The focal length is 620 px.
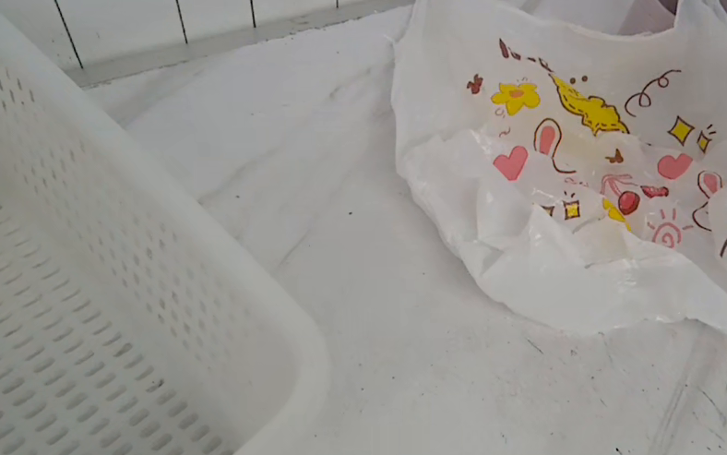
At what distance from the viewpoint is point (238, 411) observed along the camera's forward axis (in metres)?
0.365

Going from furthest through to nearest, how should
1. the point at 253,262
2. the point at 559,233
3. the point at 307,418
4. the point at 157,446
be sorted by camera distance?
1. the point at 559,233
2. the point at 157,446
3. the point at 253,262
4. the point at 307,418

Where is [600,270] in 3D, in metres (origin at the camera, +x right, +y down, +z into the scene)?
(0.161, 0.028, 0.395)

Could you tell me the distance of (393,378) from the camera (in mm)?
388

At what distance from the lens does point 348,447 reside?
0.365m

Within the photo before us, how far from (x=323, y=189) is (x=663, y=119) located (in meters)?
0.300

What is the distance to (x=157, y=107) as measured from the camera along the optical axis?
0.496 m

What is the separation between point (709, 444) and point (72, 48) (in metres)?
0.535

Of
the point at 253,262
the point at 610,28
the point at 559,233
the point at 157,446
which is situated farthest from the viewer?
the point at 610,28

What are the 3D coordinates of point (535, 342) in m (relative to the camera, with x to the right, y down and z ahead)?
(0.119, 0.074, 0.406)

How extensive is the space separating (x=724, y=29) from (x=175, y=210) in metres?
0.422

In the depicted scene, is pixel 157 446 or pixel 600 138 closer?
pixel 157 446

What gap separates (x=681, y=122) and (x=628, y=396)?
0.253m

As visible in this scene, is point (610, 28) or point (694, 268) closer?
point (694, 268)

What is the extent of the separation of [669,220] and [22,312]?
42.2cm

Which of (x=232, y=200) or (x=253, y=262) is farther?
(x=232, y=200)

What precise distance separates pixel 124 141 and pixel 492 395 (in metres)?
0.241

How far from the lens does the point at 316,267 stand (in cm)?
43.1

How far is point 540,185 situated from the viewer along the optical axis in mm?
451

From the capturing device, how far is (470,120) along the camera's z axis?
486mm

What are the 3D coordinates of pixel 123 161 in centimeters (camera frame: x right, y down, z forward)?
(-11.0, -2.8, 34.6)

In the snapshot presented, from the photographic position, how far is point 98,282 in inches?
16.43

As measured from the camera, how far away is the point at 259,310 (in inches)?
11.84
